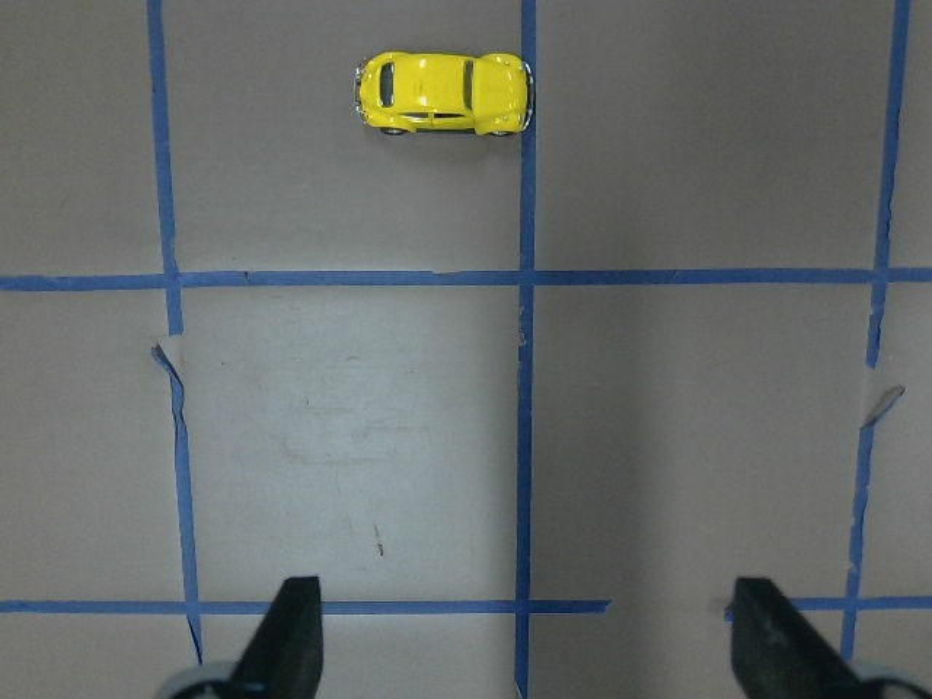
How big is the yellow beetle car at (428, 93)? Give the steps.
Actual span ~ 11.3 cm
Opposite edges: (355, 92), (533, 95)
Span in pixels = sqrt((533 - 355)**2 + (95 - 92)**2) = 178 px
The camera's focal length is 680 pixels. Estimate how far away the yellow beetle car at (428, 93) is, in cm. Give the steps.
Depth = focal length * actual span / span in pixels = 680 * 11.3 / 178 = 43.2 cm
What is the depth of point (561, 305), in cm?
46.3
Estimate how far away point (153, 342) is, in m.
0.466
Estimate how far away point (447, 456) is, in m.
0.478
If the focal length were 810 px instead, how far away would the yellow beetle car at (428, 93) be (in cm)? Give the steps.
Depth = focal length * actual span / span in pixels = 810 * 11.3 / 178 = 51.4 cm
